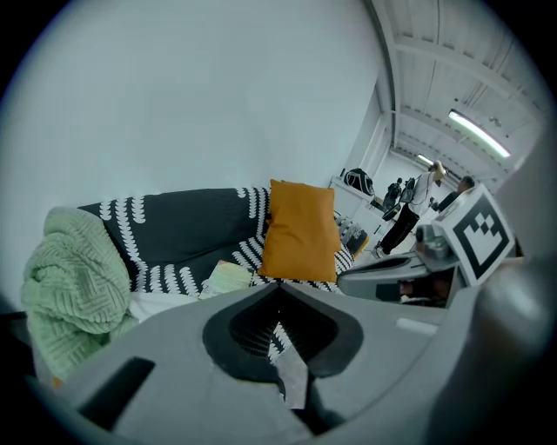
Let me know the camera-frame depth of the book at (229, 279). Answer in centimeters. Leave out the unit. 48
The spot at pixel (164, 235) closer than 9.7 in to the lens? no
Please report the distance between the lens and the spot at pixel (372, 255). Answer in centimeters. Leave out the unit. 174
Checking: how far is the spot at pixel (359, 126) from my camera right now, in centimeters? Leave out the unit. 128
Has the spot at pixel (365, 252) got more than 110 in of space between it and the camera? no
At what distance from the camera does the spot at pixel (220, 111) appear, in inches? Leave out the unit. 17
